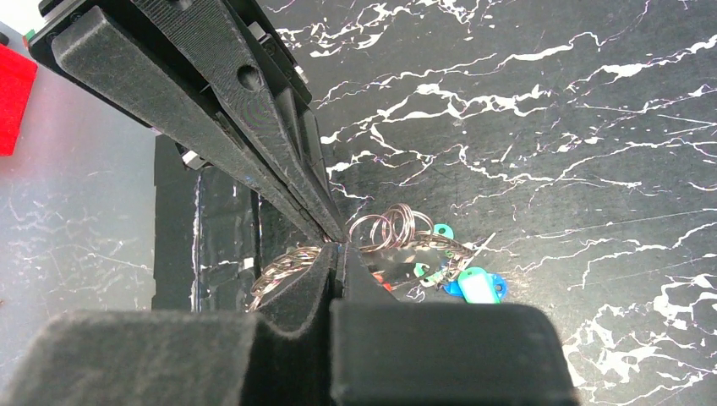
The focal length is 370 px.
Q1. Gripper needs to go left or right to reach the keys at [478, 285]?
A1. right

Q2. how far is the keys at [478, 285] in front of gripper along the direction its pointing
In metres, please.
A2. 0.037

